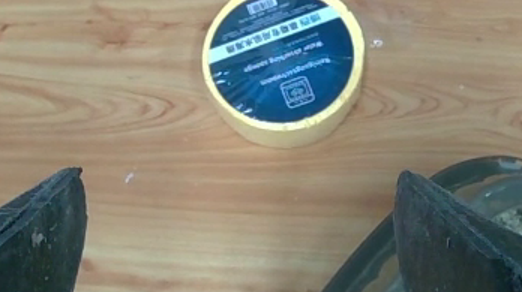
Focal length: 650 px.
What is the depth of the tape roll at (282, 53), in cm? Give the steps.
Actual size ≈ 10.4 cm
Opposite edges: (203, 65), (363, 65)
Size in the image = 363 - 203 = 160 px
Distance = focal length · actual size / size in the image = 650 · 10.4 / 160 = 42.2 cm
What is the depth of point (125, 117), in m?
0.462
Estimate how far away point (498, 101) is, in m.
0.439
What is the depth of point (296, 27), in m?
0.428
